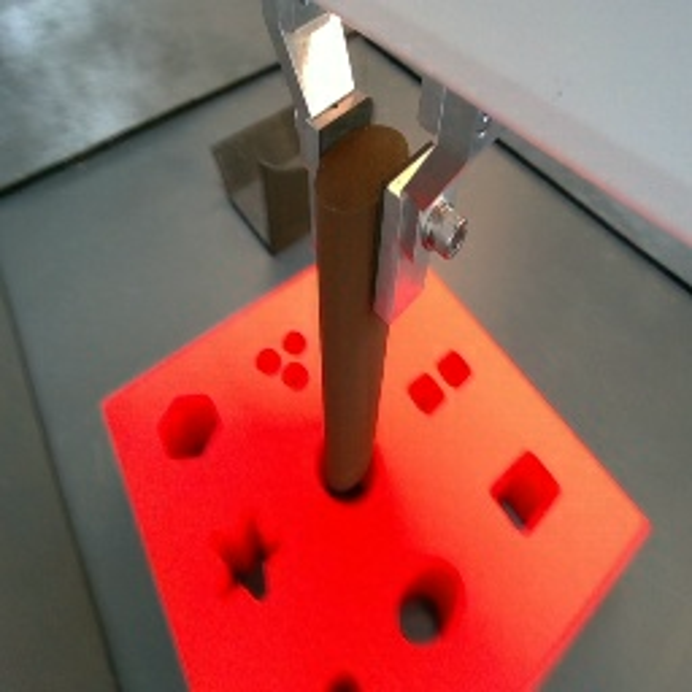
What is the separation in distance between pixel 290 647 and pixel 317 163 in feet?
0.532

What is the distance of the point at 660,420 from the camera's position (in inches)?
12.30

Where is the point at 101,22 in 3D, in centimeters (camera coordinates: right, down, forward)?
(-25.9, -26.8, 45.9)

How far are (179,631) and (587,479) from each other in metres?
0.223

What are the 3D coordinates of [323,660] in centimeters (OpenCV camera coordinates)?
(-0.7, 10.8, 19.3)

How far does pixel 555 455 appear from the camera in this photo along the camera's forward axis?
9.57 inches

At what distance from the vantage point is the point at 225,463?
0.780 ft

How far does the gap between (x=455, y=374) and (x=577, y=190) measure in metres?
0.257

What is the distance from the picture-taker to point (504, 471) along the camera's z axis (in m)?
0.238

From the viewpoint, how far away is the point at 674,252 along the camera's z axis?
37.5cm

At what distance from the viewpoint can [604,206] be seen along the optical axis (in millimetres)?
411

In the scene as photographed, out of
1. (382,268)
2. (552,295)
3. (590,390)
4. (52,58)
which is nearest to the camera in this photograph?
(382,268)

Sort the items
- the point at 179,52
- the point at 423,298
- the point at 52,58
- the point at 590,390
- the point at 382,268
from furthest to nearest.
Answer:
the point at 179,52, the point at 52,58, the point at 590,390, the point at 423,298, the point at 382,268

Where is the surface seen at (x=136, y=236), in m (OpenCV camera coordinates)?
(-0.191, -0.080, 0.400)

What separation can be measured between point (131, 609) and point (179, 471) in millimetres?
74

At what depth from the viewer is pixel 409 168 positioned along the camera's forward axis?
0.358 ft

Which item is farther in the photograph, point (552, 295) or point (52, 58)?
point (52, 58)

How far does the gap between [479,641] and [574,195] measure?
362 millimetres

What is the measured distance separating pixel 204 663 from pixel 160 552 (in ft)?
0.155

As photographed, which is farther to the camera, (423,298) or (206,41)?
(206,41)

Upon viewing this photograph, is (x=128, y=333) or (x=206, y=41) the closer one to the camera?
(x=128, y=333)

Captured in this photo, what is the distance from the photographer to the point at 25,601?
0.222 metres

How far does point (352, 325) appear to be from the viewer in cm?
14.1
